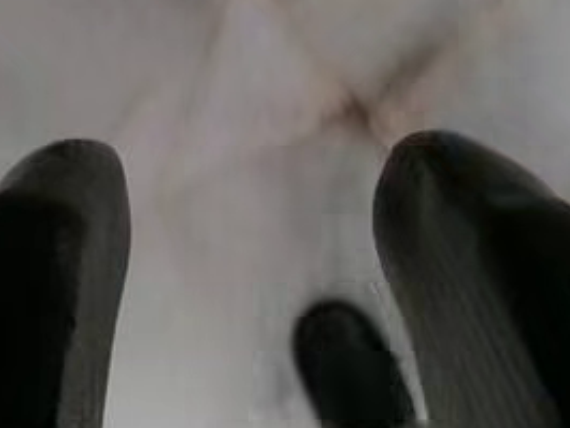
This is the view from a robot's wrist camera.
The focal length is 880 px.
**Depth of the point at (249, 123) from the viewer? Round it.**
66 cm

**Tell me the distance from the viewpoint to the point at (337, 116). Round it.**
66 cm

**What's the depth to the point at (189, 43)? Round it.**
66 cm

**Compute the depth of the point at (228, 108) in camera coordinates. Round it.**
66 cm

